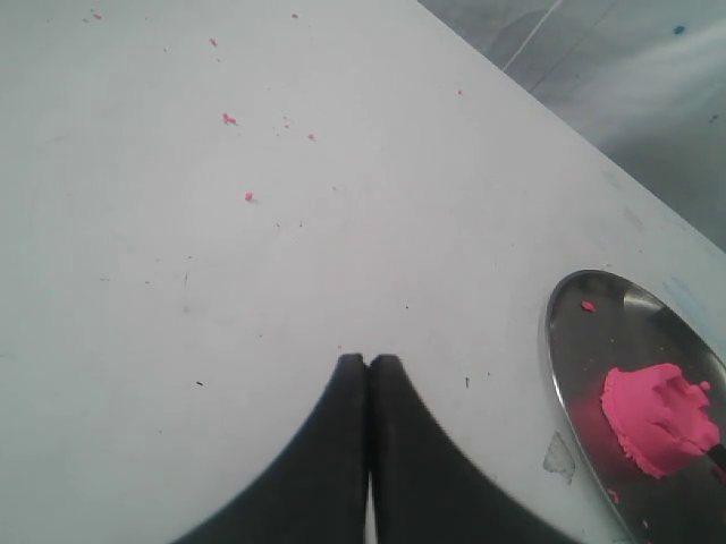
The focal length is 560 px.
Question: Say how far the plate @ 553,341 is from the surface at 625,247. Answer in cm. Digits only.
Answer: 26

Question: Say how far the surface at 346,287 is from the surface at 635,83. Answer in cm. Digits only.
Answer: 61

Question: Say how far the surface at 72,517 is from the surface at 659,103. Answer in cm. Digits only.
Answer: 79

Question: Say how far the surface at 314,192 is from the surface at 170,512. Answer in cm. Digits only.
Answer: 20

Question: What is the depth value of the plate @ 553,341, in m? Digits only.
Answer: 0.38

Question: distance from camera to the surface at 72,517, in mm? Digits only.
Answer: 183

